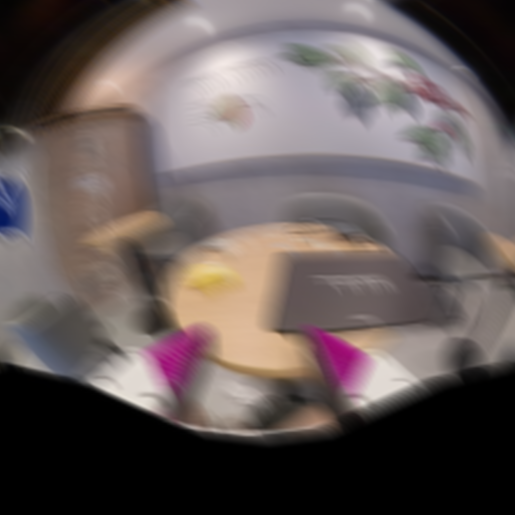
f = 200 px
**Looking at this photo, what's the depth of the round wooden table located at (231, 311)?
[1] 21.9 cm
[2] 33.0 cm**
2

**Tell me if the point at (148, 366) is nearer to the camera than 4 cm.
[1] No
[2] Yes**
1

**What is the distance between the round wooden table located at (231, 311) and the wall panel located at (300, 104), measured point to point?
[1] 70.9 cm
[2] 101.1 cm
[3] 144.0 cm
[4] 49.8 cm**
3

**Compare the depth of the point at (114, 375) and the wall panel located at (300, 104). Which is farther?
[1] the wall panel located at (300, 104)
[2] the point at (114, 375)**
1

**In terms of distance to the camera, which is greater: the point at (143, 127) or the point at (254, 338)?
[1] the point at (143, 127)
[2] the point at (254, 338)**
1

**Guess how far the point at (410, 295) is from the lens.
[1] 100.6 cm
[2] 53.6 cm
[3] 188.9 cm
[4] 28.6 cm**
4

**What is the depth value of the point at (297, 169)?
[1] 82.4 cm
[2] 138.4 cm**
2

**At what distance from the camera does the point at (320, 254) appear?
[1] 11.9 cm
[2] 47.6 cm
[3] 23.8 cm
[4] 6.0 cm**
2

